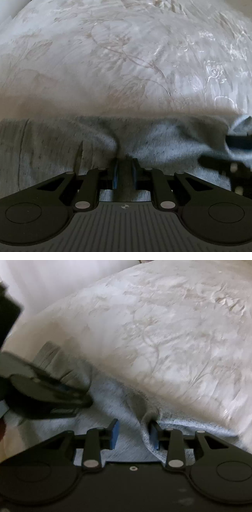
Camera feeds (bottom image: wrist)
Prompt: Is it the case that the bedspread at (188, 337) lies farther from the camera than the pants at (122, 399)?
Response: yep

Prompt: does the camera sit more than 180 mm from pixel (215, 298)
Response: yep

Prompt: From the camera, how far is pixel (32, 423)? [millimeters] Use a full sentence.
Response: Pixel (32, 423) has a depth from the camera of 214 mm.

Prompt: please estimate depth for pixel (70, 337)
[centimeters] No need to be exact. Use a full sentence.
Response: Looking through the camera, pixel (70, 337) is about 32 cm away.

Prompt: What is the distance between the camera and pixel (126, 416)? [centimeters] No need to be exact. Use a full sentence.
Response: Pixel (126, 416) sits 17 cm from the camera.

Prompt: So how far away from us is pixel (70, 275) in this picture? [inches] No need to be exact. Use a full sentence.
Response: Pixel (70, 275) is at a depth of 35 in.

